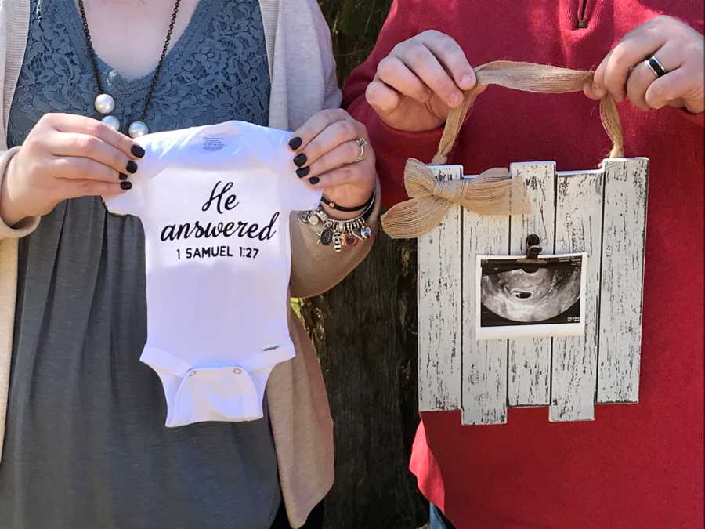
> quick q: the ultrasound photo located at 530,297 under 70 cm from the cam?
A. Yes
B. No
B.
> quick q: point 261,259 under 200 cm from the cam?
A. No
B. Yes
B.
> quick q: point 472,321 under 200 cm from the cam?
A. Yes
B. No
A.
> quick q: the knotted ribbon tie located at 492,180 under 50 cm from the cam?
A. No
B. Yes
A.
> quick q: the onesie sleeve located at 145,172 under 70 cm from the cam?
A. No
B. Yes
A.
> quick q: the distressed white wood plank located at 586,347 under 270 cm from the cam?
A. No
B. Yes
B.
